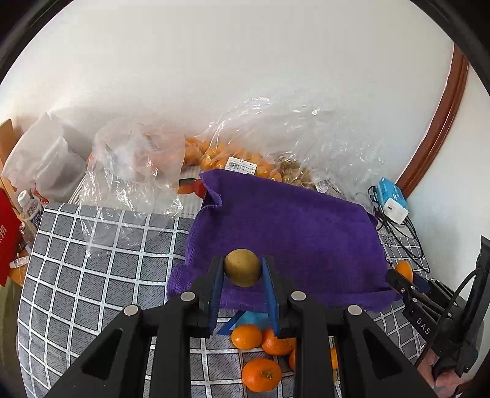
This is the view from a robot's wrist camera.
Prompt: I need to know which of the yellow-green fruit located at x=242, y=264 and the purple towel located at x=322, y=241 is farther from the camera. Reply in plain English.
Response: When the yellow-green fruit located at x=242, y=264 and the purple towel located at x=322, y=241 are compared by camera distance, the farther is the purple towel.

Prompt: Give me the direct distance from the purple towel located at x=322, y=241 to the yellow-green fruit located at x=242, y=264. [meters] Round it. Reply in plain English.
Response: Straight-line distance, the purple towel located at x=322, y=241 to the yellow-green fruit located at x=242, y=264: 0.24 meters.

